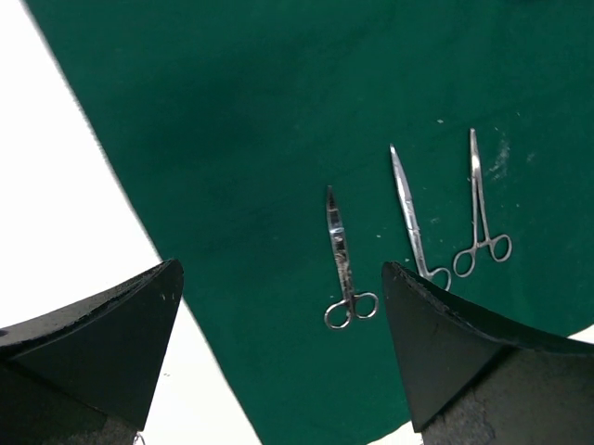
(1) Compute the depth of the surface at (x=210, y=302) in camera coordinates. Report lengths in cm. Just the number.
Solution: 29.1
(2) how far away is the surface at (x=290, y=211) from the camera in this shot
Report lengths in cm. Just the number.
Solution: 28.6
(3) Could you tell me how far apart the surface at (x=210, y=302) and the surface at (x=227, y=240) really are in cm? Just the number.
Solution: 5.4
